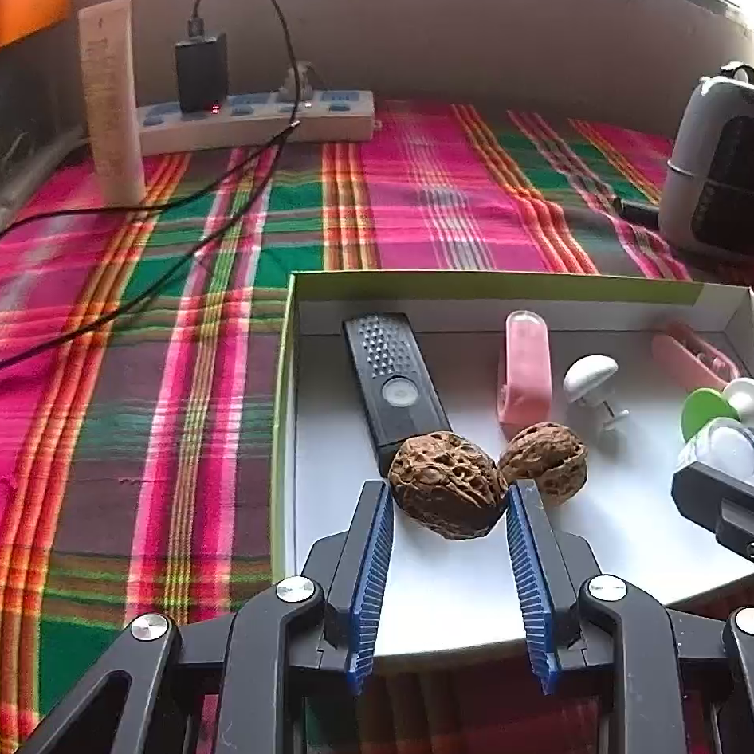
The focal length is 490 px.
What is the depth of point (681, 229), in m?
0.301
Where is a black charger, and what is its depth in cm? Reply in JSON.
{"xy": [198, 56], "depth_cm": 30.2}
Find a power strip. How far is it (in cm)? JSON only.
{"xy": [335, 113], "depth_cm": 35.1}
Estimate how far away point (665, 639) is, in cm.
6.4
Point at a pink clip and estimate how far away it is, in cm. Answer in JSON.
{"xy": [681, 351], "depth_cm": 21.7}
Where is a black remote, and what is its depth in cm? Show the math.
Pixel: (402, 405)
Edges: (362, 399), (430, 381)
Size in the image = sqrt((430 - 362)**2 + (399 - 381)**2) = 70 px
Physical size ~ 2.5 cm
Distance = focal length * physical size / size in the image = 490 * 2.5 / 70 = 17.5 cm
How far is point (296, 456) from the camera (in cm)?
16.9
